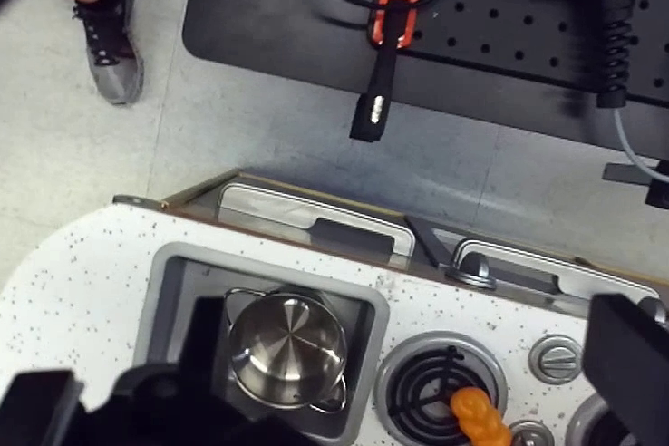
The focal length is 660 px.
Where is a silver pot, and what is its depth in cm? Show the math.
Location: (288, 352)
Endpoints: (288, 293), (288, 410)
Size in the image = 410 − 293 = 117 px
True size ≈ 12.8 cm
Depth = focal length × true size / size in the image = 660 × 12.8 / 117 = 72.2 cm
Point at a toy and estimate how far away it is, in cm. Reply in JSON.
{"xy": [481, 421], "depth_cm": 65.7}
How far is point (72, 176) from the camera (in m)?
1.334
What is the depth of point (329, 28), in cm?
52.4
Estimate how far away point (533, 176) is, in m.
1.216
